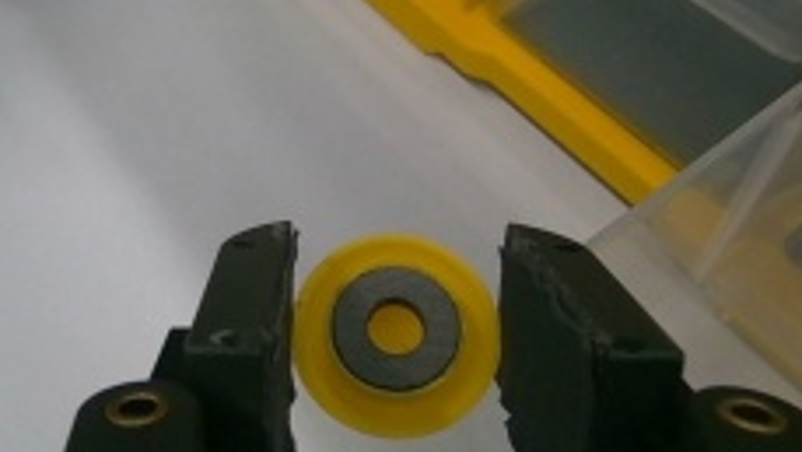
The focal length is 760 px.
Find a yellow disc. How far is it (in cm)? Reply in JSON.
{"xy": [411, 411], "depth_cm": 8.7}
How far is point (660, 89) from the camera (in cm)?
22.3
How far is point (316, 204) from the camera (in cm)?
26.9
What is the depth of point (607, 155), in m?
0.244
